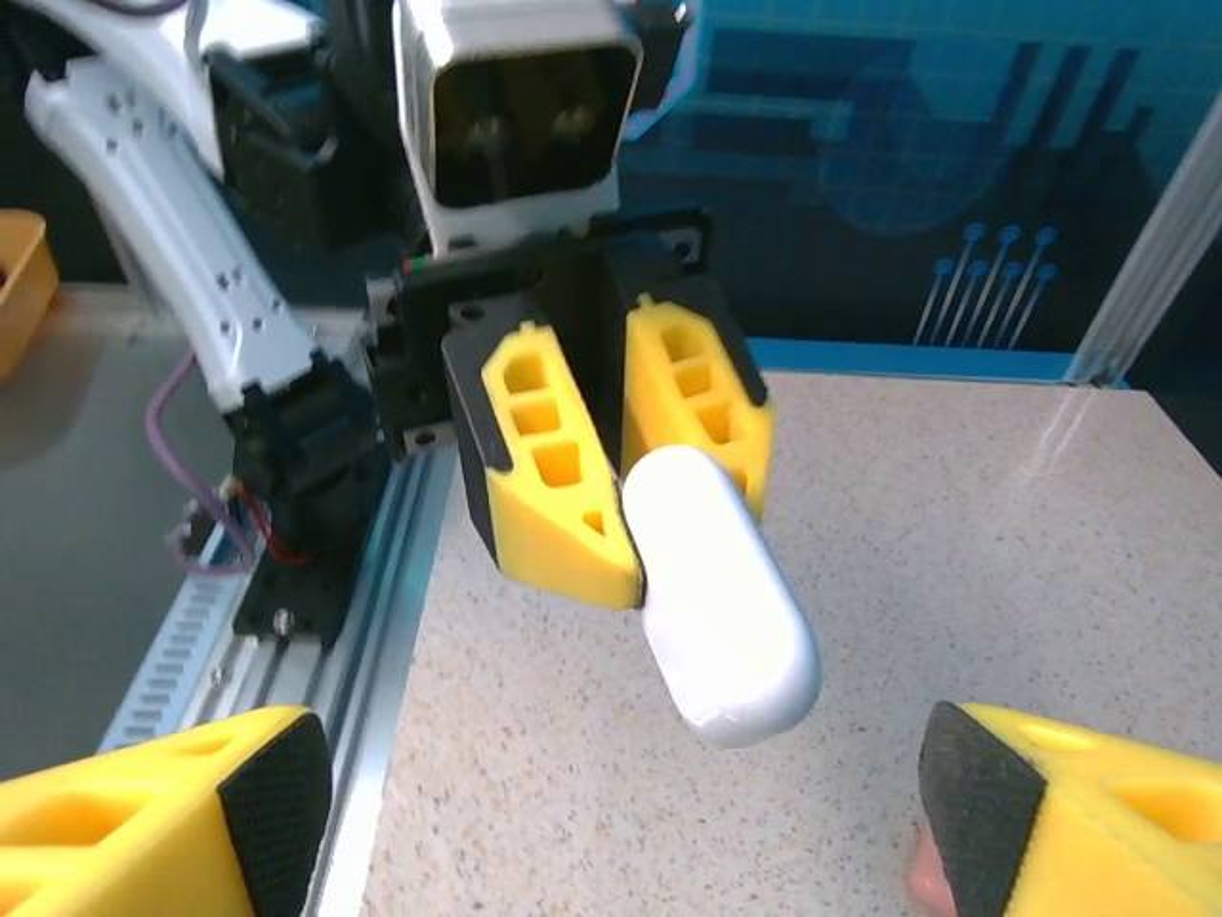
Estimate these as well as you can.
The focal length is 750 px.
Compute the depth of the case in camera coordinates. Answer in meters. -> 0.138 m.
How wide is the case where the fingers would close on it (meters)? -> About 0.030 m across.
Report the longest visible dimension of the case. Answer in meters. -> It measures roughly 0.058 m.
